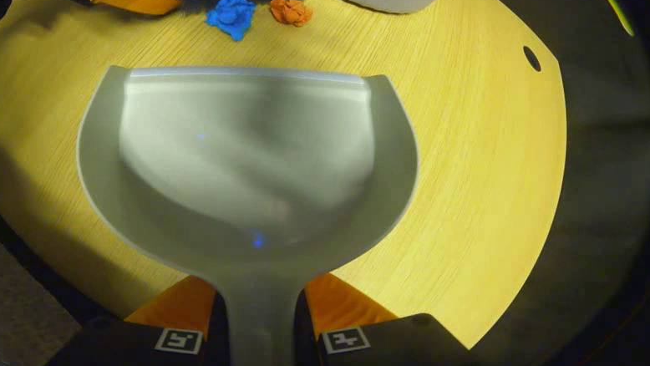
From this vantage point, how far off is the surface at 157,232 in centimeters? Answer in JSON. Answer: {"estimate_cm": 13.0}
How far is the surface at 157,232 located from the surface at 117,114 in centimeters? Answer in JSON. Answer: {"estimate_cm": 9.8}
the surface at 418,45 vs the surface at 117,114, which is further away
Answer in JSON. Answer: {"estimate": "surface at 418,45"}
